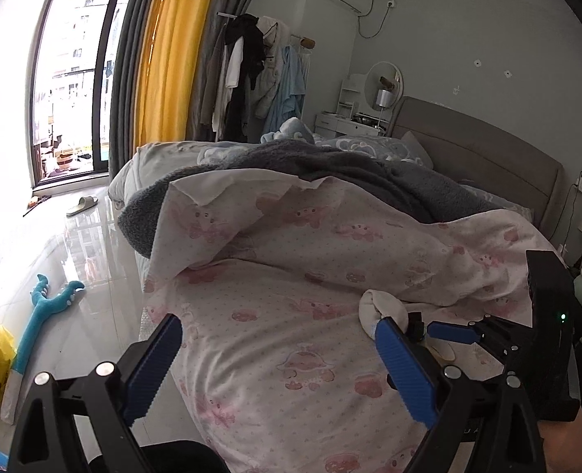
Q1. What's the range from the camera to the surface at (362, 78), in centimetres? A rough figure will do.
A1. Roughly 223 centimetres

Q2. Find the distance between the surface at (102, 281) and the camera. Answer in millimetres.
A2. Roughly 788 millimetres

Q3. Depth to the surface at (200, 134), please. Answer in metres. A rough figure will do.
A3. Roughly 1.71 metres

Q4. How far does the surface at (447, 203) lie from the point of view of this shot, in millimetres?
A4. Roughly 419 millimetres

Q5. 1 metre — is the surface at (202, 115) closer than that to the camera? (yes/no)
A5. No

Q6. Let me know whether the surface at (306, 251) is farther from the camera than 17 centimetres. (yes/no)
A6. Yes

